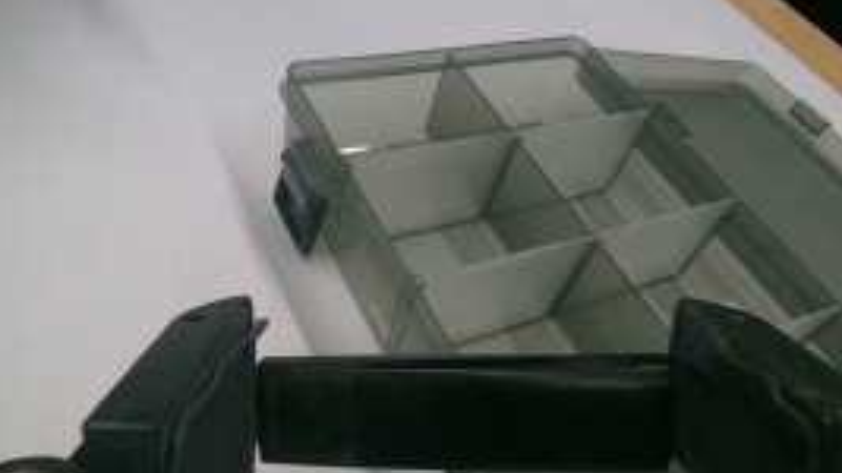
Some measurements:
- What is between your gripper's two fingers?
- A black rectangular bar
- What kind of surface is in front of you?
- It is a plain white surface, with a wooden edge showing in the top right corner.
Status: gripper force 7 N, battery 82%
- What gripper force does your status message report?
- The reported gripper force is 7 N.
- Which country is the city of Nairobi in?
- Kenya
- What would the flat black bar at [465, 414] measure tip to tip? Roughly is fine. Write numbers in words.
- Five centimetres
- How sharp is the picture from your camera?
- The picture is somewhat soft and grainy, without much fine detail.
